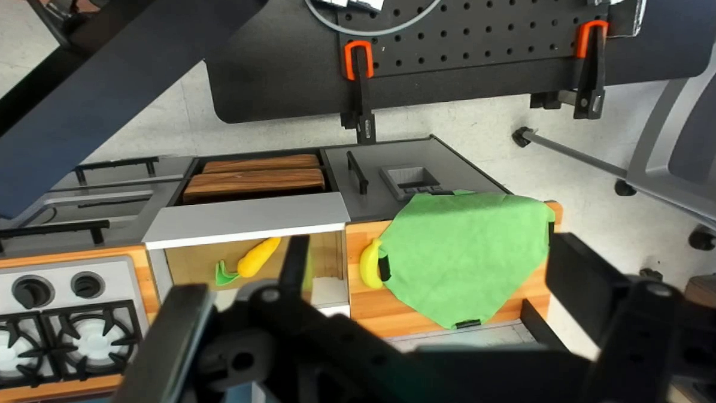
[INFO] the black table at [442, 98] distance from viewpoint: 0.53 meters
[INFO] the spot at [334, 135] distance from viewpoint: 1.29 meters
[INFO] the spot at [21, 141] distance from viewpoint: 0.19 meters
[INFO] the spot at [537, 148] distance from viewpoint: 1.46 meters
